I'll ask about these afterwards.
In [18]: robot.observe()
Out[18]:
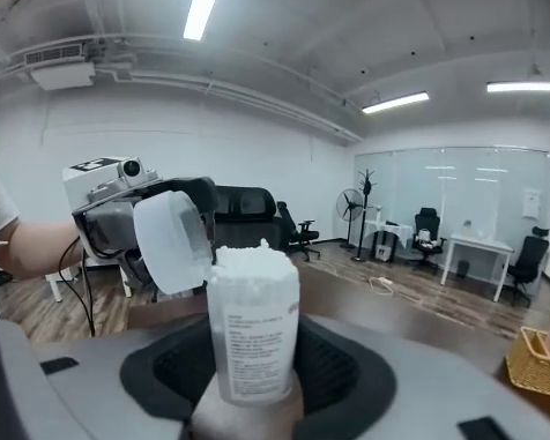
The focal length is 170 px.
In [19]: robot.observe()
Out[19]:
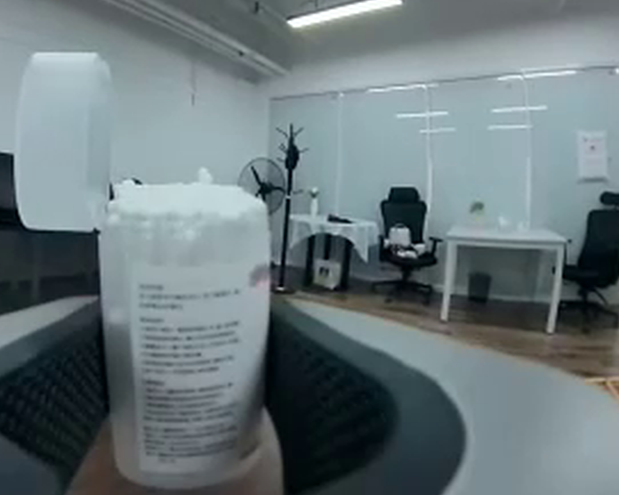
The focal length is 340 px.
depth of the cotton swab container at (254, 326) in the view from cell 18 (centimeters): 8
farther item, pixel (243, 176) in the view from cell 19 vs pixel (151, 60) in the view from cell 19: pixel (243, 176) in the view from cell 19
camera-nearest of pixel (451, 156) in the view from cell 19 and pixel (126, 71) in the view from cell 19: pixel (126, 71) in the view from cell 19
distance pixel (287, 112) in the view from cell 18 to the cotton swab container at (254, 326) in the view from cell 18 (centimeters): 345
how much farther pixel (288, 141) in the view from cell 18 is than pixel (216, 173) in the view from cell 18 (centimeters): 69
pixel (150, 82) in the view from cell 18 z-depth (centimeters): 169
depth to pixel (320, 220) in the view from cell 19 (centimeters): 369
